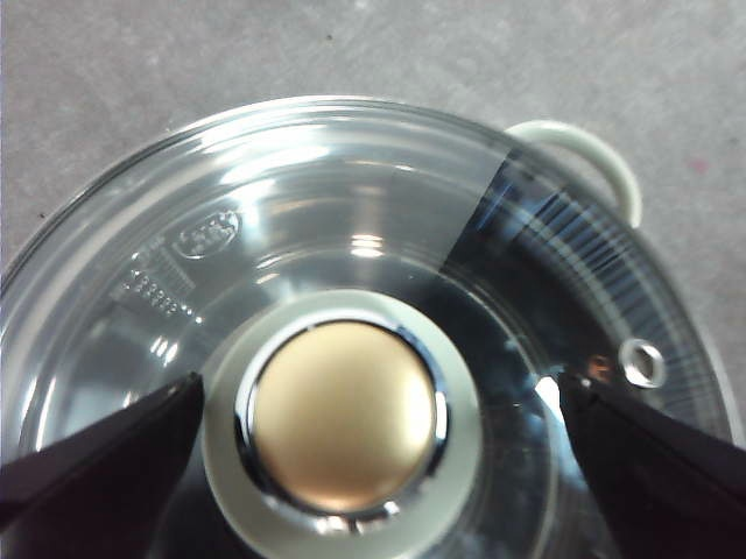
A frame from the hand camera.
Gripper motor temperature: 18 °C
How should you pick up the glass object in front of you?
Grip it gently by its knob and lift straight up.
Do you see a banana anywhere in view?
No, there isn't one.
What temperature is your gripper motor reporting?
My gripper motor is reporting 18 °C.
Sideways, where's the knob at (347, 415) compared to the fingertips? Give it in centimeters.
0.7cm to the left
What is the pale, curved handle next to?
The rim of the glass lid.
